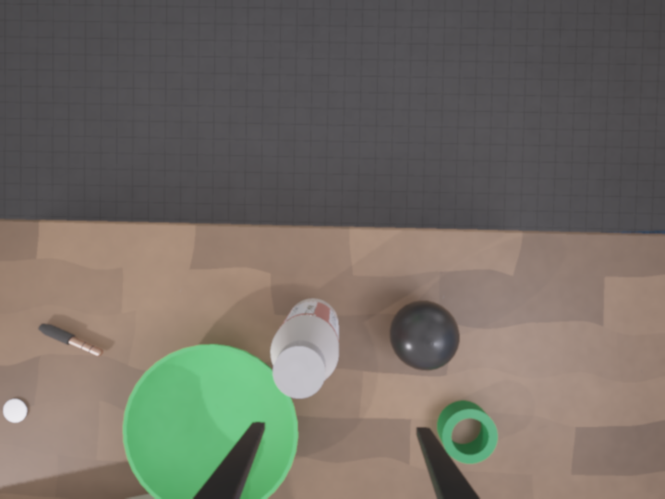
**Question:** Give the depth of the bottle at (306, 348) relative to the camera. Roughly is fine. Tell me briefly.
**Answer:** Roughly 22 cm from the viewpoint.

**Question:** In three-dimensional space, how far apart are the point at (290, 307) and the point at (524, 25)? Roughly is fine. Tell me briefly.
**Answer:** Just about 105 cm.

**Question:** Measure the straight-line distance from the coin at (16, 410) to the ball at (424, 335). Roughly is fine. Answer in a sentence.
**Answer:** That's roughly 37 cm.

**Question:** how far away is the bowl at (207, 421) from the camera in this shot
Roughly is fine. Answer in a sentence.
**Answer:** I'd estimate 35 cm.

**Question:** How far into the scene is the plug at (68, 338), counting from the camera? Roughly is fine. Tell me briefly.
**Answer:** Depth: 35 cm.

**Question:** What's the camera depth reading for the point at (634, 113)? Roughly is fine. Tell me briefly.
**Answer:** Somewhere near 101 cm.

